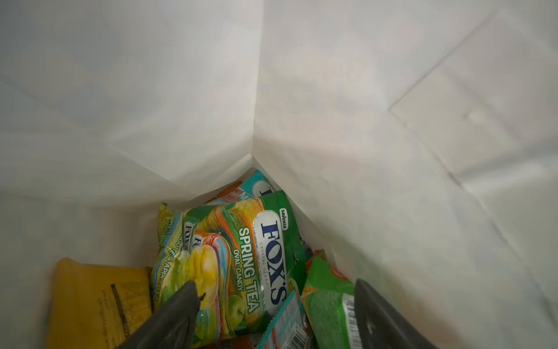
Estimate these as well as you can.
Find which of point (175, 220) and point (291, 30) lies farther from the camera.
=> Point (175, 220)
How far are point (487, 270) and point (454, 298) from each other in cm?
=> About 3 cm
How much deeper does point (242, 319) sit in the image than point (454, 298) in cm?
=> About 8 cm
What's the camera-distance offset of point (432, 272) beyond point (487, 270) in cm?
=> About 3 cm
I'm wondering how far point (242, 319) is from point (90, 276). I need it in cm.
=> About 12 cm
